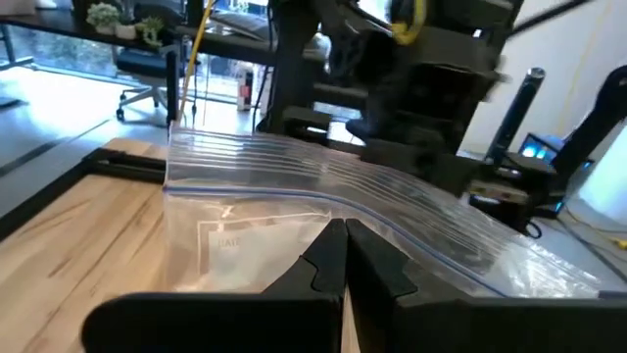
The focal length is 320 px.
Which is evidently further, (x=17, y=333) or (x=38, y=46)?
(x=38, y=46)

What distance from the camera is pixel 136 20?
1.697 metres

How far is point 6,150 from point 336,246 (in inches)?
107.70

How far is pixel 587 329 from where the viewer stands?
0.113 feet

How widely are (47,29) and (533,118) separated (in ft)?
11.421

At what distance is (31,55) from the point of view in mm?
3025

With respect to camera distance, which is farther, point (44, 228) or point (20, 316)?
point (44, 228)

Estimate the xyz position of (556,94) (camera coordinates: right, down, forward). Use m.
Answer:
(2.018, -0.711, 2.636)

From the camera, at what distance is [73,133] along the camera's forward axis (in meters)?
2.316

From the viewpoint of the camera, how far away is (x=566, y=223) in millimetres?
2354

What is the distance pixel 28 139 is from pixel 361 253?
9.405ft

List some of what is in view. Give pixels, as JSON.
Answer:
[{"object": "zip strip", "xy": [323, 196]}, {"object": "clear plastic bag", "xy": [293, 196]}]

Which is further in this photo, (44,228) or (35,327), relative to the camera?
(44,228)

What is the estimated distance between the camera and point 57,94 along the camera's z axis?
2862mm

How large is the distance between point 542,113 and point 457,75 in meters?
3.199

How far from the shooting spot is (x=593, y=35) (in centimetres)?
241.7

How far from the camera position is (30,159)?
6.361 ft

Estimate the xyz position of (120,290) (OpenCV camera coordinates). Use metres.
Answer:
(-0.274, 0.156, 0.441)
